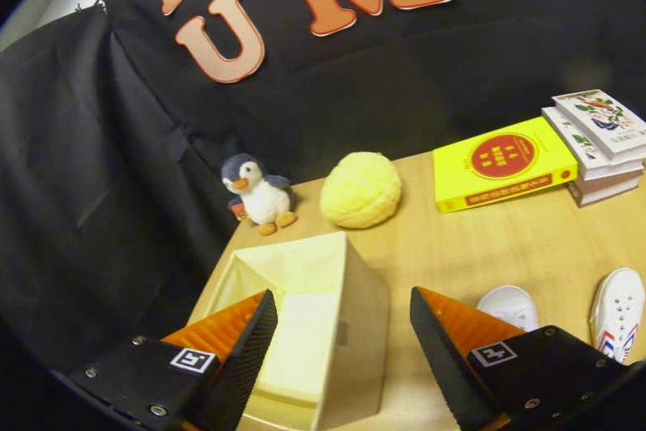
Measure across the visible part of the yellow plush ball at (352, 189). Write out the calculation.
Physical size ~ 14.5 cm
Edge pixels: (323, 189), (401, 189)
Size in pixels = 401 - 323 = 78 px
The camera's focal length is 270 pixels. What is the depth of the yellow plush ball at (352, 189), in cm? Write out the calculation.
Depth = focal length * physical size / size in pixels = 270 * 14.5 / 78 = 50.2 cm
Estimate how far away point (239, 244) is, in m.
0.661
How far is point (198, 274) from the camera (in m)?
0.963
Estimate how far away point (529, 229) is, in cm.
34.4
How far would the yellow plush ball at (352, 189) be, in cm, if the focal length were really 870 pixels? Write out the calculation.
Depth = focal length * physical size / size in pixels = 870 * 14.5 / 78 = 161.7 cm
